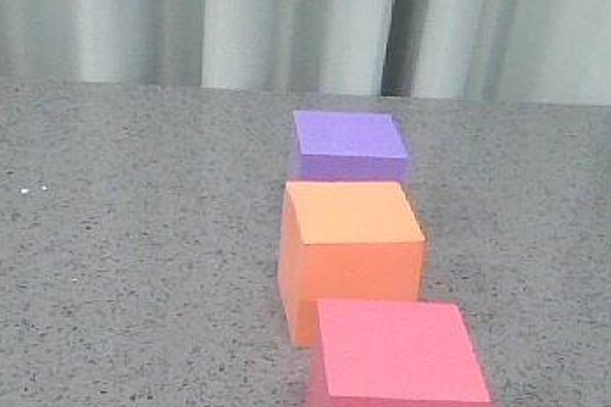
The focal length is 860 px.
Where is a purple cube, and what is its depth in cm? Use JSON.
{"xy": [337, 146], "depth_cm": 48.3}
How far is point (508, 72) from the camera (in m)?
0.746
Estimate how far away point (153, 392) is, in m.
0.390
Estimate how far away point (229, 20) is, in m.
0.663
